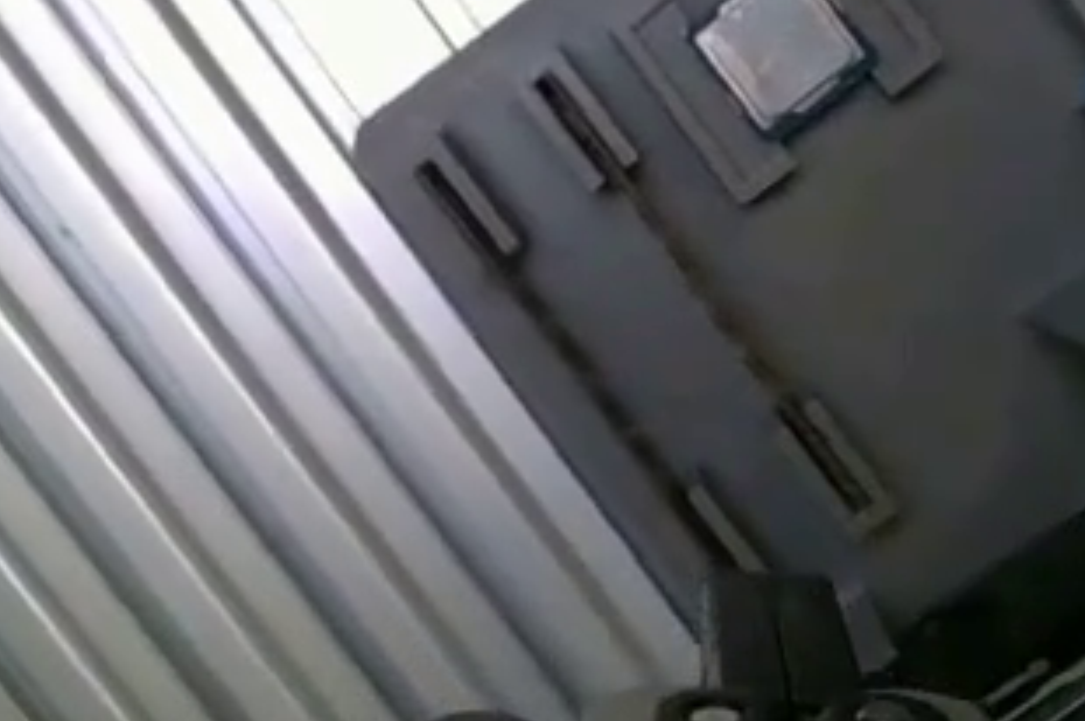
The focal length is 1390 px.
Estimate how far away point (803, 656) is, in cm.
13.6
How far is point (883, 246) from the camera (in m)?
0.360
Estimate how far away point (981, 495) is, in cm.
36.6
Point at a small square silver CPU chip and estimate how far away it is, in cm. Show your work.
Pixel: (778, 40)
Edge pixels: (726, 82), (833, 11)
Size in pixels = sqrt((833 - 726)^2 + (82 - 11)^2) = 128 px
True size ≈ 3.2 cm
Distance = focal length * true size / size in pixels = 1390 * 3.2 / 128 = 34.8 cm
